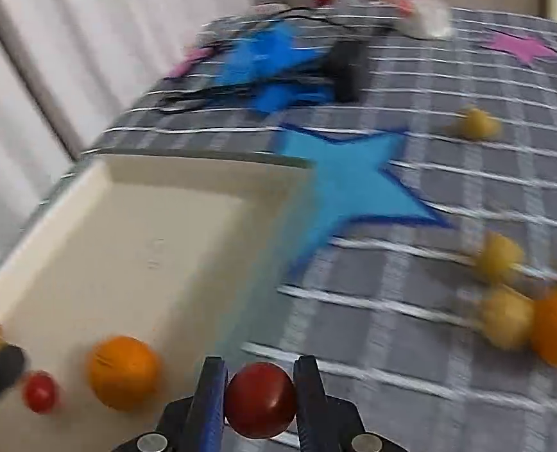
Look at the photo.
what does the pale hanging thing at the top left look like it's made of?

It looks like fabric, hanging in folds like a curtain.

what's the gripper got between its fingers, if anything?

It's holding a small, shiny, dark red round item that looks like a cherry tomato.

Range to the small dark-red round tomato near (260, 401) in cm?

10

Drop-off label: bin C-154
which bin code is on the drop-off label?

The drop-off label says C-154.

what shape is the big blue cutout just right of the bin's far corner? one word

Star

